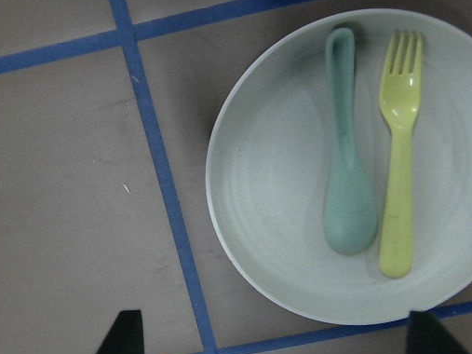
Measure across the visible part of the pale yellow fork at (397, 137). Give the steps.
Real span ≈ 15.7 cm
Endpoints: (391, 277), (403, 33)
Span in pixels = √((403 − 391)² + (277 − 33)²) = 244 px
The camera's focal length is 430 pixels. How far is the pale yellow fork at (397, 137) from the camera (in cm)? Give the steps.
Depth = focal length × real span / span in pixels = 430 × 15.7 / 244 = 27.7 cm
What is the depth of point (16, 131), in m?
0.285
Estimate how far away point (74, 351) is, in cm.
33.3
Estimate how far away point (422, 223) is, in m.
0.305
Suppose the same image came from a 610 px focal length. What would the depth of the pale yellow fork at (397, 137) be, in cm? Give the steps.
Depth = focal length × real span / span in pixels = 610 × 15.7 / 244 = 39.2 cm
